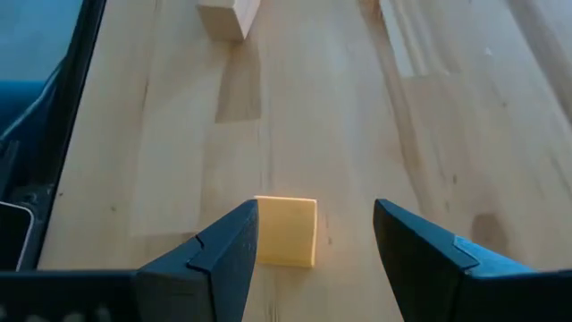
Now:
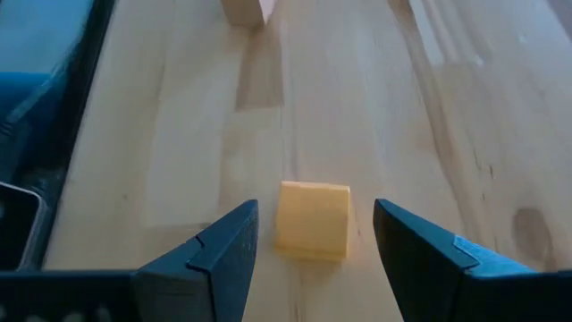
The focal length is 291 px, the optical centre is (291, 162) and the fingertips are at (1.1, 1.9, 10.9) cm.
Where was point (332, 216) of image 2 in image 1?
[301, 226]
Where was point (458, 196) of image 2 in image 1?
[423, 204]
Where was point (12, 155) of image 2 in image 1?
[2, 171]
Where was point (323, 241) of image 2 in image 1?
[293, 249]
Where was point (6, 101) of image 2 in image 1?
[5, 116]
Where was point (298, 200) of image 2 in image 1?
[270, 212]
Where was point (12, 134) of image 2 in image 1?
[1, 151]
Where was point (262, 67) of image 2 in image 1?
[242, 81]
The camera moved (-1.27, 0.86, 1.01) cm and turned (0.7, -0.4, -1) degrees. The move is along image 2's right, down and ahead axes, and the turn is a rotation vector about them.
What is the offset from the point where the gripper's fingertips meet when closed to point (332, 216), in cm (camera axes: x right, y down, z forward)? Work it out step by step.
Match in image 1: (301, 226)
Lens distortion: small
With the camera's turn undone = (301, 226) rotated by (-0.7, 0.4, 1) degrees = (302, 230)
Shift in x = 302 - 332 = -30 px
Pixels from centre = 302 - 291 = 11 px
Depth = (focal length · move right - pixels from centre · move ahead) / shift = (291 · (-1.27) - 11 · 1.01) / (-30) = (-369.57 - 11.11) / (-30) = -380.68 / (-30) = 12.7 cm
Right of the camera = (x - centre x) · depth / focal length = (332 - 291) · 12.7 / 291 = 1.8 cm
Down from the camera = (y - centre y) · depth / focal length = (216 - 162) · 12.7 / 291 = 2.4 cm
Offset = (right, down, depth) - fingertips = (1.8, 2.4, 12.7) - (1.1, 1.9, 10.9) = (0.7, 0.5, 1.8) cm
Between the fingers? maybe
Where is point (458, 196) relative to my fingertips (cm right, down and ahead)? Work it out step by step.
Match in image 1: (423, 204)
Lens distortion: small
With the camera's turn undone = (423, 204) rotated by (-0.7, 0.4, 1) degrees = (425, 210)
Shift in x = 425 - 458 = -33 px
Pixels from centre = 425 - 291 = 134 px
Depth = (focal length · move right - pixels from centre · move ahead) / shift = (291 · (-1.27) - 134 · 1.01) / (-33) = (-369.57 - 135.34) / (-33) = -504.91 / (-33) = 15.3 cm
Right of the camera = (x - centre x) · depth / focal length = (458 - 291) · 15.3 / 291 = 8.8 cm
Down from the camera = (y - centre y) · depth / focal length = (196 - 162) · 15.3 / 291 = 1.8 cm
Offset = (right, down, depth) - fingertips = (8.8, 1.8, 15.3) - (1.1, 1.9, 10.9) = (7.7, -0.1, 4.4) cm
Between the fingers? no
